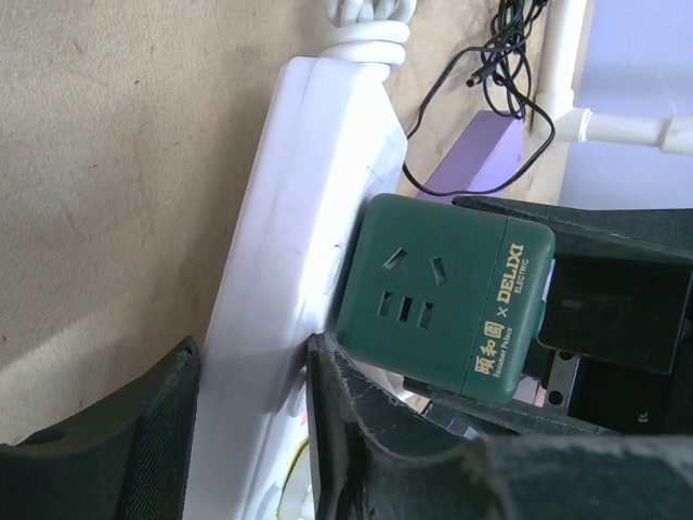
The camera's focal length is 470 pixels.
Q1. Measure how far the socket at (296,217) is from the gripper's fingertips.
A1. 4.2 centimeters

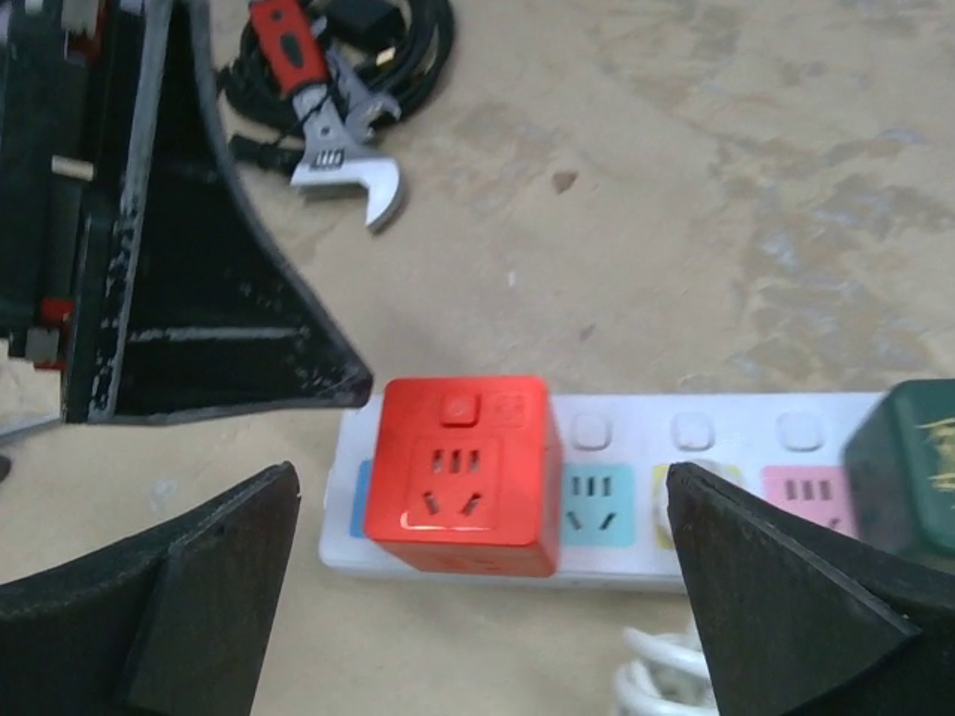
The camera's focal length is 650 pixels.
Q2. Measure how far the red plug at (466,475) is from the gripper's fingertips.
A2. 6.5 centimeters

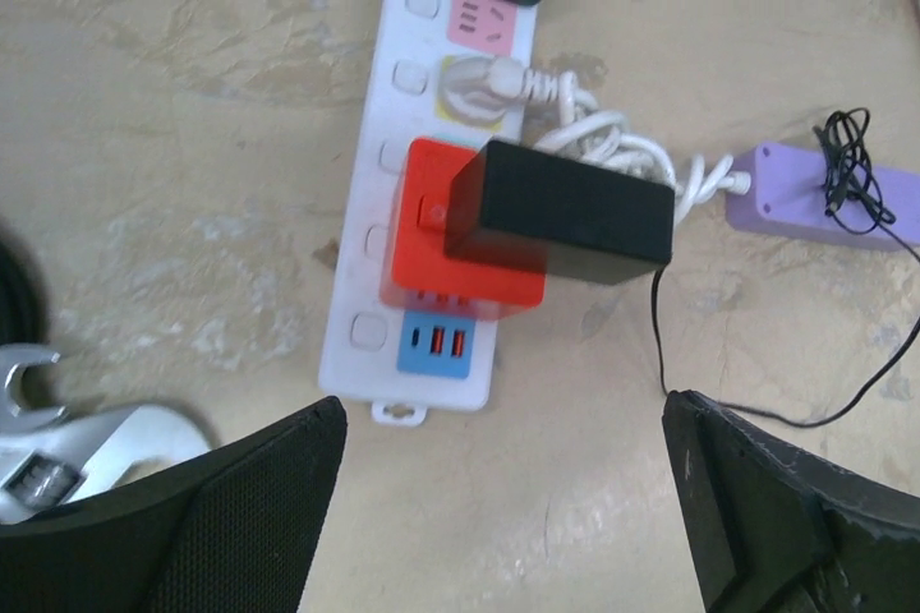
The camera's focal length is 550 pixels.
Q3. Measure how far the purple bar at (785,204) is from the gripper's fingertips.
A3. 26.2 centimeters

